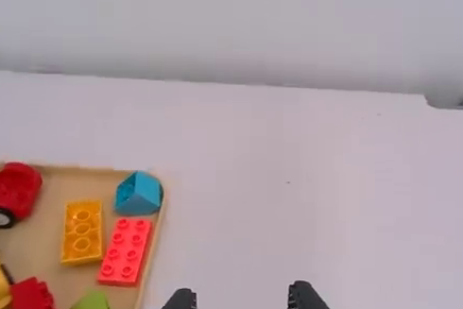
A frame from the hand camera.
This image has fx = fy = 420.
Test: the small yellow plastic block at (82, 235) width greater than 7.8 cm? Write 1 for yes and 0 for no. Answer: 0
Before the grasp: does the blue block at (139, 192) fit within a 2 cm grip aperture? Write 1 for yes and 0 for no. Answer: 0
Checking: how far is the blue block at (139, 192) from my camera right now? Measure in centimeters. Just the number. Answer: 38.0
